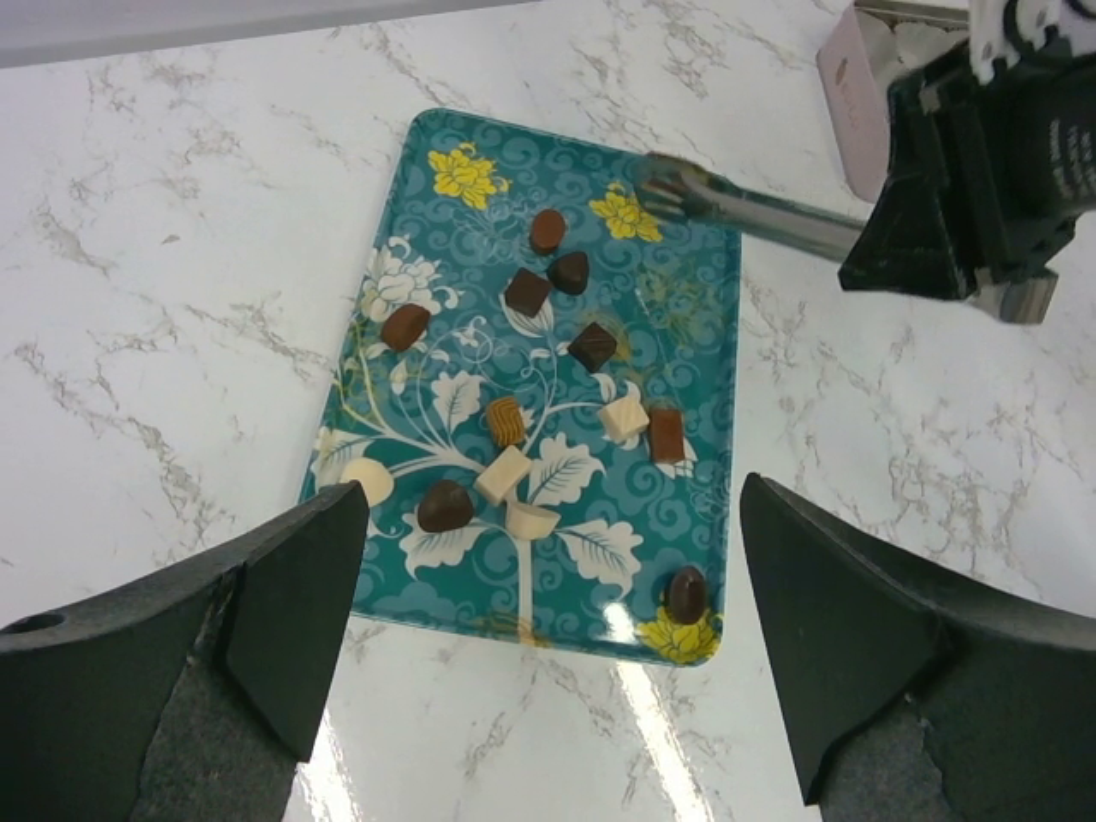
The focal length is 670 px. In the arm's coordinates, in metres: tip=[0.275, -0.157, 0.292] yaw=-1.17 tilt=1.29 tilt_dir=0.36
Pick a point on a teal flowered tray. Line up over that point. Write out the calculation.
Teal flowered tray: at (579, 589)
Going straight down, the gripper lands at: (481, 626)
Error right in the image ≈ 0.060 m
Error up in the image ≈ 0.023 m
Image right, in the arm's axes = (cos(yaw), sin(yaw)) = (cos(-1.17), sin(-1.17)) = (0.390, -0.921)
Image up, in the arm's axes = (-sin(yaw), cos(yaw)) = (0.921, 0.390)
Move = error right * image right + error up * image up = 0.060 * (0.390, -0.921) + 0.023 * (0.921, 0.390) = (0.045, -0.046) m
Target = tip + move = (0.275, -0.157) + (0.045, -0.046) = (0.320, -0.203) m
Distance to move = sqrt(0.045^2 + (-0.046)^2) = 0.064 m
Lined up already (within 0.02 m)? 0.064 >= 0.02, so no
